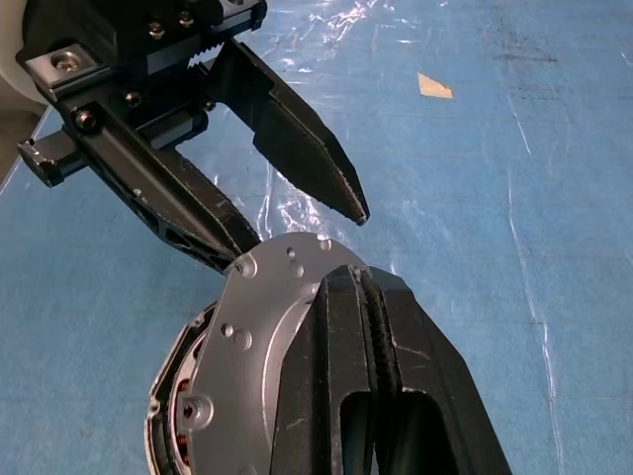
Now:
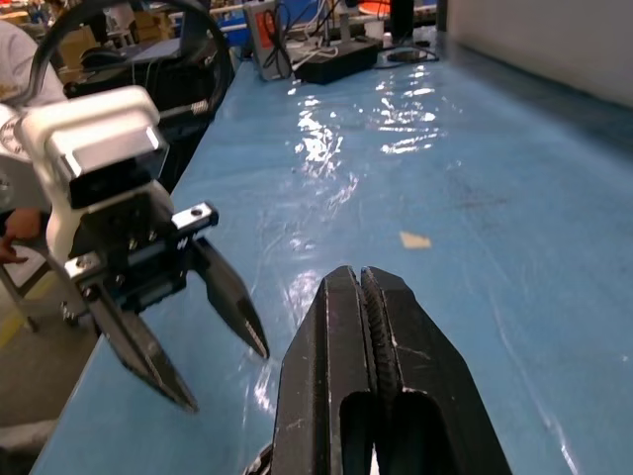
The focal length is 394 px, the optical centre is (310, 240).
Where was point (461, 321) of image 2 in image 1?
[467, 192]
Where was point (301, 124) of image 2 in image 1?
out of view
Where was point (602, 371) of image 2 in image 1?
[609, 275]
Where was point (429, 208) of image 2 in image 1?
[460, 50]
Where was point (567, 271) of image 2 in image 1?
[603, 158]
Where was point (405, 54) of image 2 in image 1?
out of view
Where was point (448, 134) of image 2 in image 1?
out of view
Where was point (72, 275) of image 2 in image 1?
moved
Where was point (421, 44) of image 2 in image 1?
out of view
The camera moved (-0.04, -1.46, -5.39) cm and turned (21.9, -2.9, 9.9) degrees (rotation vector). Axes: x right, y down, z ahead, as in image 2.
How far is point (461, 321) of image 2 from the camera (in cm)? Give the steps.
Match in image 1: (467, 192)
Lens distortion: small
With the camera's turn undone = (467, 192) rotated by (-21.9, 2.9, -9.9) degrees = (495, 315)
Shift in x = 495 - 461 = 34 px
Pixels from centre = 495 - 310 = 185 px
Depth = (focal length × move right - pixels from centre × move ahead) / shift = (394 × (-0.04) - 185 × (-5.39)) / 34 = (-15.76 - (-997.15)) / 34 = 981.39 / 34 = 28.9 cm
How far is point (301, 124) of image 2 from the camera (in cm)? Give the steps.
Match in image 1: out of view, so can't triangulate
Depth by eye ≈ 67.5 cm
